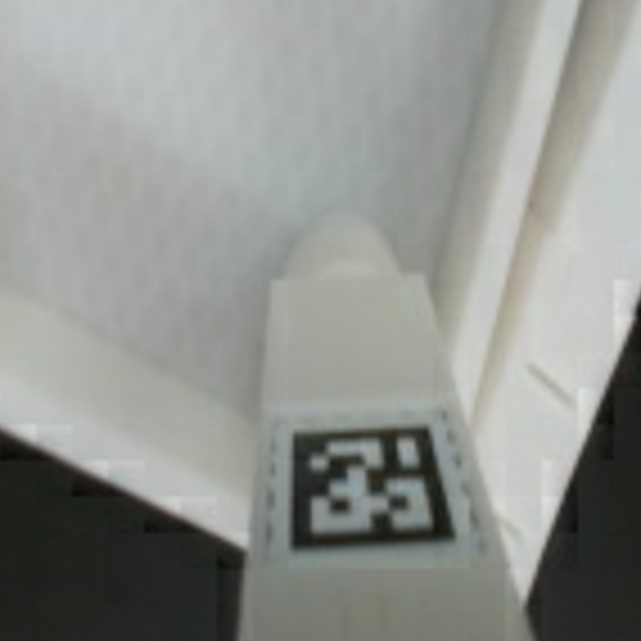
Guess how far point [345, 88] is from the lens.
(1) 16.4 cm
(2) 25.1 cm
(1) 16.4 cm
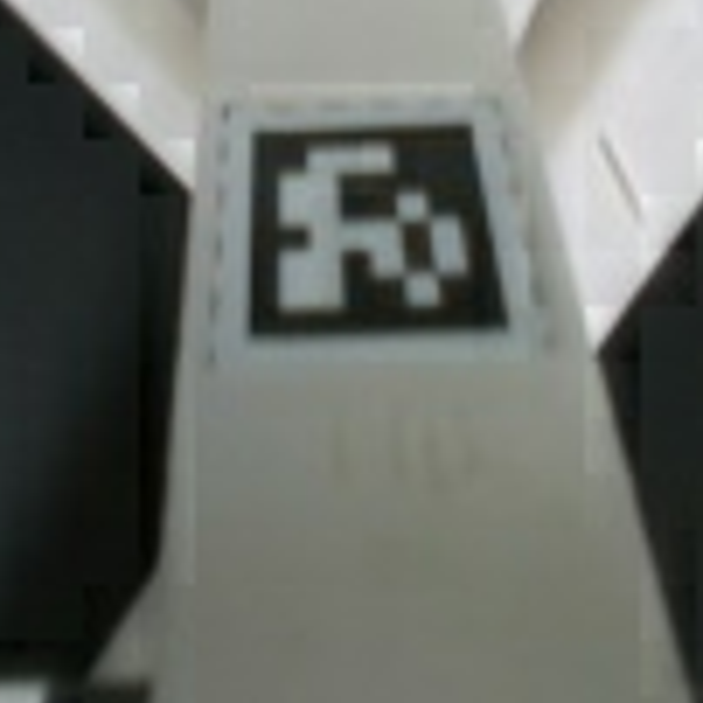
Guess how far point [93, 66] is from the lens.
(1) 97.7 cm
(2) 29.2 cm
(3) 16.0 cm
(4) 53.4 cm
(3) 16.0 cm
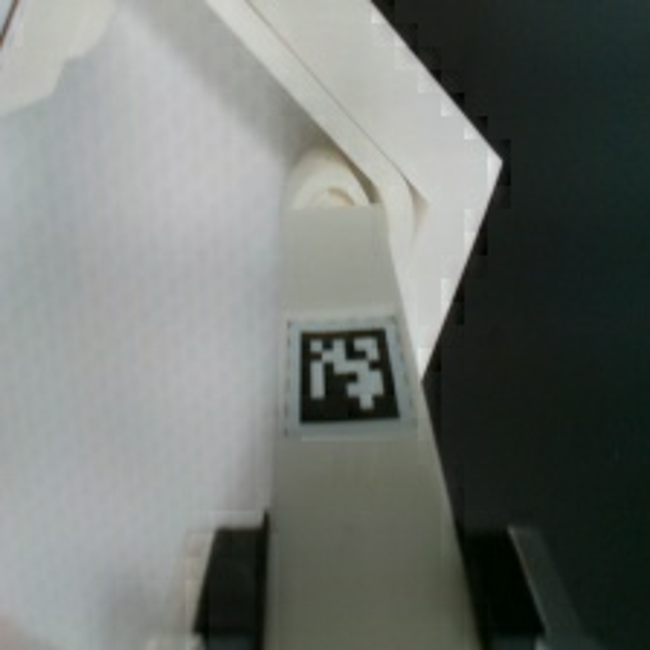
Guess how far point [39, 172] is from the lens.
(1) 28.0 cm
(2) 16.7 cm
(2) 16.7 cm
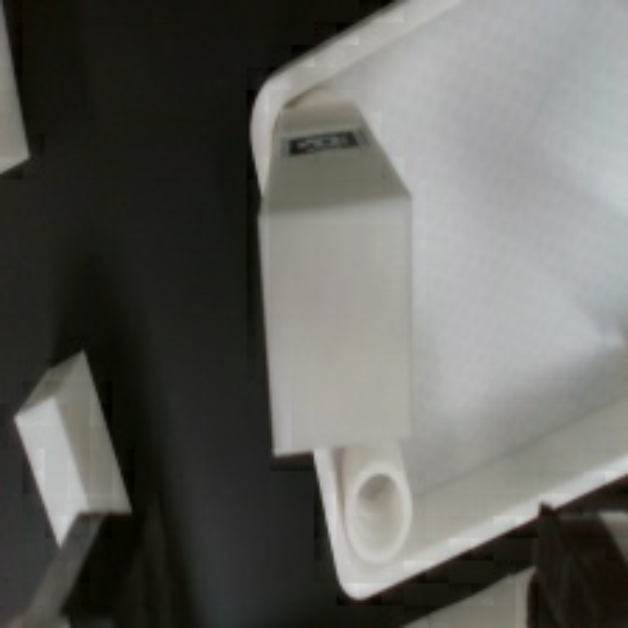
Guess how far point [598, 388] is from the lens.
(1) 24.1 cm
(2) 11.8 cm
(1) 24.1 cm
